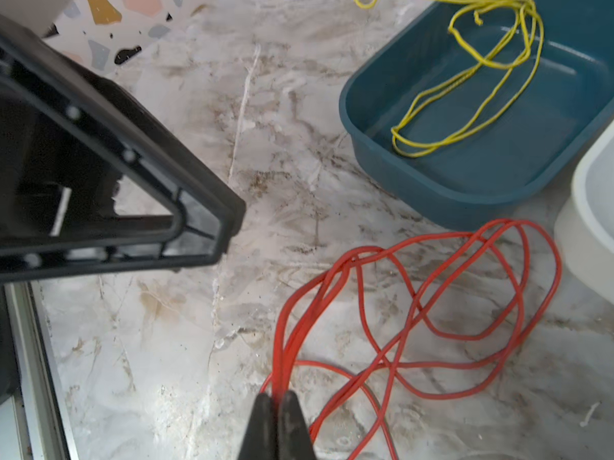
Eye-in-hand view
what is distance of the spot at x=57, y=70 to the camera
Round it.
8 centimeters
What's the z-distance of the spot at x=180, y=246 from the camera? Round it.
9 centimeters
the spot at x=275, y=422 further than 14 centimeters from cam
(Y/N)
N
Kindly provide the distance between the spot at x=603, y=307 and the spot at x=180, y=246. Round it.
29 centimeters
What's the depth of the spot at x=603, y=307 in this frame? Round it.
26 centimeters
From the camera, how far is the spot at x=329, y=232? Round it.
31 centimeters
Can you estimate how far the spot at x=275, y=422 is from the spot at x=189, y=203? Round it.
6 centimeters
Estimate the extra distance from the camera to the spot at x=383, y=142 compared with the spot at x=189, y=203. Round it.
25 centimeters
